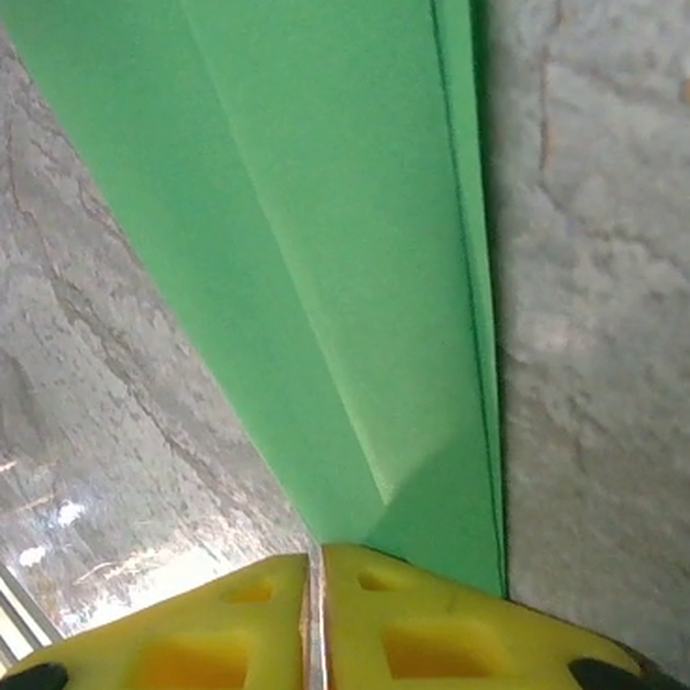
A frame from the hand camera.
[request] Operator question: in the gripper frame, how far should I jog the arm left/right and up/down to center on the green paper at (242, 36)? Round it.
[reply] 0.01 metres left, 0.07 metres up
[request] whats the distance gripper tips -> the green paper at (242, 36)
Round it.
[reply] 0.07 metres
